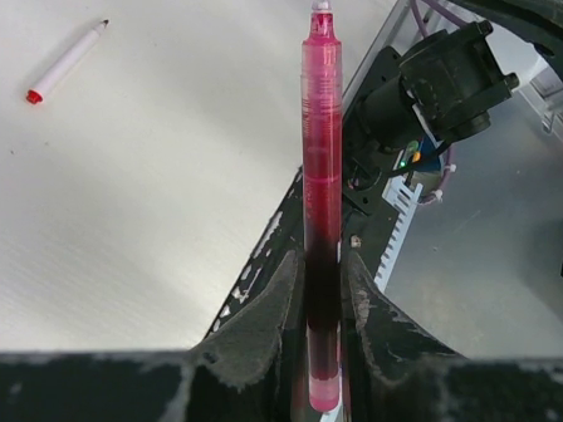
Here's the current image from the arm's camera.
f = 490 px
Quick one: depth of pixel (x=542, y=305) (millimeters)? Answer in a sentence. Pixel (x=542, y=305) sits 578 mm from the camera.
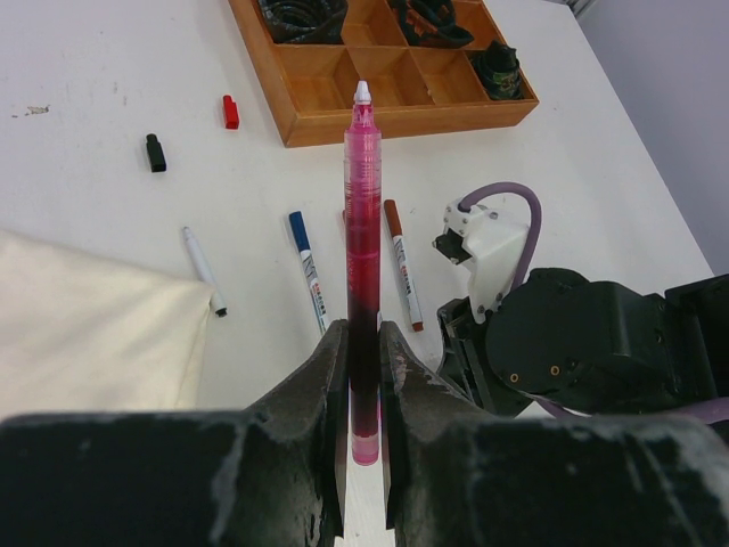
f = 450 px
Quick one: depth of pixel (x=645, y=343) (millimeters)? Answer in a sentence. Pixel (x=645, y=343) sits 194 mm from the camera.
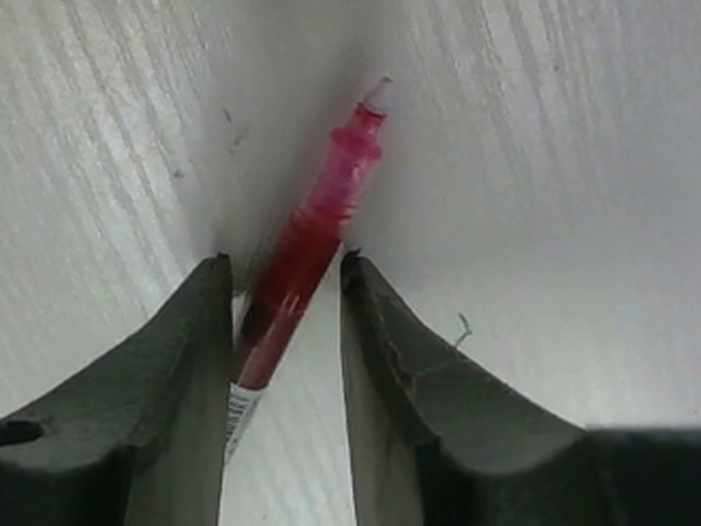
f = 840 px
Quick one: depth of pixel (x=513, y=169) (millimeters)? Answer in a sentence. Pixel (x=513, y=169) sits 144 mm from the camera.
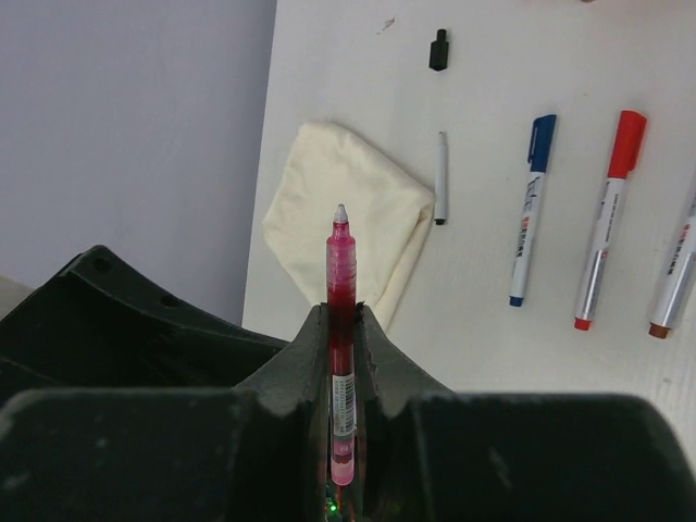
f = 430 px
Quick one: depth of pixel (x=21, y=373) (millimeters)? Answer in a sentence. Pixel (x=21, y=373) sits 143 mm from the camera.
